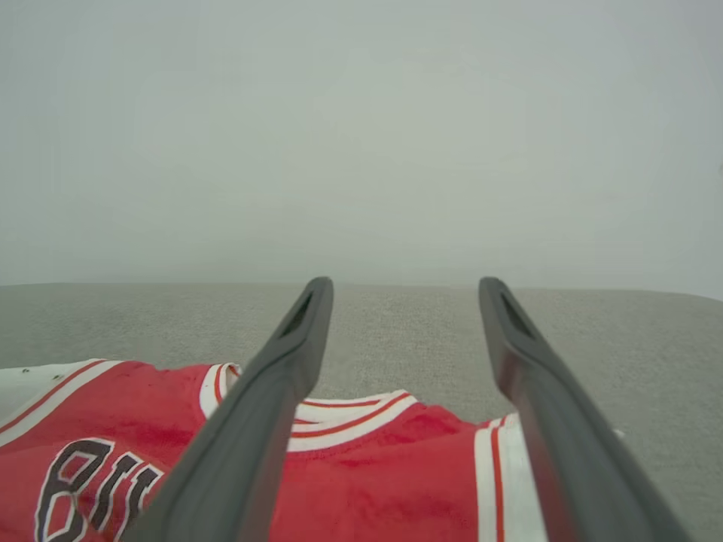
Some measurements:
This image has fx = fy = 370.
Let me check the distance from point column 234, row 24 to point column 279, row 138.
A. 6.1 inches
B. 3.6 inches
A.
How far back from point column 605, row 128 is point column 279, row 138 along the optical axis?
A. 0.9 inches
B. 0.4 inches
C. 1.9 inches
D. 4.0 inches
D.
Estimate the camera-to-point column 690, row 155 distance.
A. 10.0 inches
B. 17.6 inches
B.
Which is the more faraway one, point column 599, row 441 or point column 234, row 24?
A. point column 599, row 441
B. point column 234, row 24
B.
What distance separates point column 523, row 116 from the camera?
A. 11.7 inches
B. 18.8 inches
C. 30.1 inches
B.
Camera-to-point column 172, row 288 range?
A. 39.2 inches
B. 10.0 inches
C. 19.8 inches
C.
